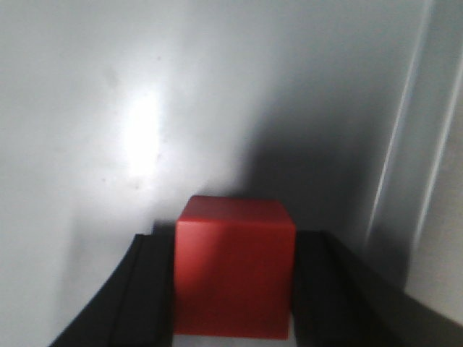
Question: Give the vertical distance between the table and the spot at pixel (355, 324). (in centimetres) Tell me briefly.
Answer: It's 5.9 centimetres up.

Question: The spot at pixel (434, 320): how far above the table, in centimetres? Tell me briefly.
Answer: It's 6.7 centimetres up.

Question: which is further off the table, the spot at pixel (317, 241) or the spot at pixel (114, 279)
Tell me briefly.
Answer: The spot at pixel (114, 279) is higher.

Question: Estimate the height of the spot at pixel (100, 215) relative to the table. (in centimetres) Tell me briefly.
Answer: It's 0.0 centimetres up.

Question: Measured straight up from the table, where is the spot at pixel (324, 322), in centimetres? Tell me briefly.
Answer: It's 5.9 centimetres up.

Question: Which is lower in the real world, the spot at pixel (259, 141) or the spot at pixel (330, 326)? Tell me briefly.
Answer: It's the spot at pixel (259, 141).

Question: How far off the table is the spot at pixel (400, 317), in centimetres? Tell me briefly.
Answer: Its height is 6.6 centimetres.

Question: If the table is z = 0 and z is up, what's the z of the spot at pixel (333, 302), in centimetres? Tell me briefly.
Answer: Its height is 5.3 centimetres.

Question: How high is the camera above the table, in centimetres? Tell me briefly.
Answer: The camera is at 14.1 centimetres.

